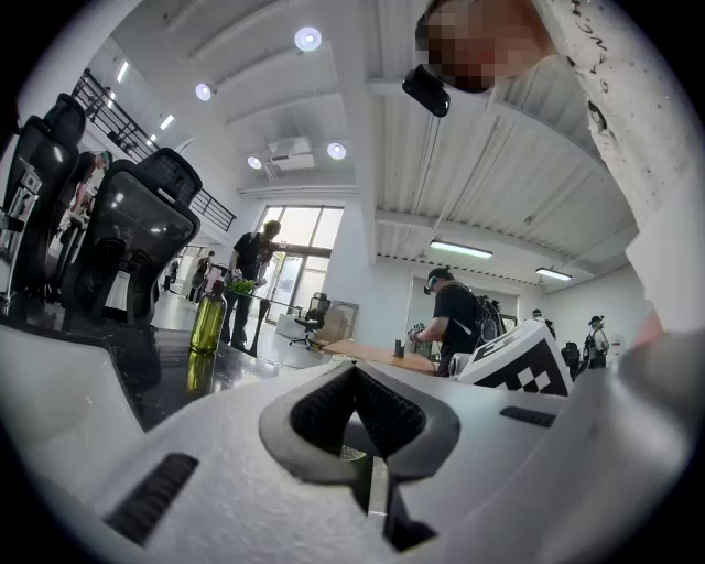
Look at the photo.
depth from camera for the spot at (277,151)
In cm, please.

I'd say 400 cm.

Need to know the nearer one: the spot at (393,234) or the spot at (335,272).

The spot at (393,234) is closer.

How far away from the viewer does the spot at (240,160) sit? In cm, please.

It's about 426 cm away.

Range to the spot at (444,225)? In cm, please.

Approximately 269 cm.

The spot at (277,151) to the spot at (335,272), how far? In cm, please.

Approximately 414 cm.

Would you say the spot at (378,197) sits under 500 cm away from the camera?

Yes

